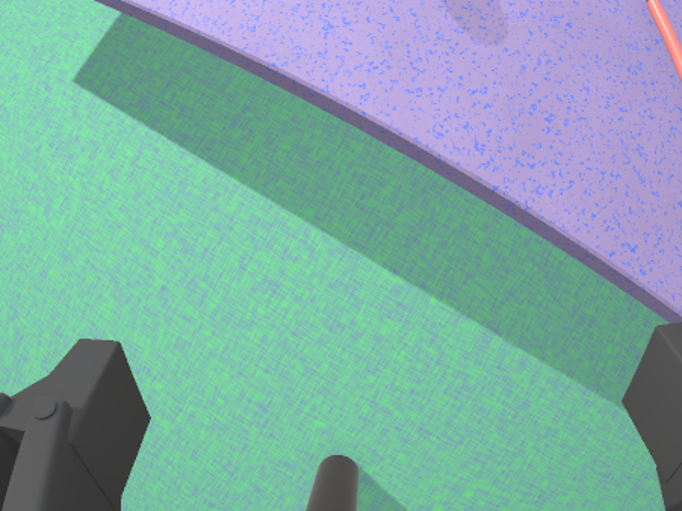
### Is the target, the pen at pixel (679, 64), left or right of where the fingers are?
Right.

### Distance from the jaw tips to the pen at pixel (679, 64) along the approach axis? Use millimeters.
200 millimeters.

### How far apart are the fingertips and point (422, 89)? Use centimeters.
20.0 centimeters.

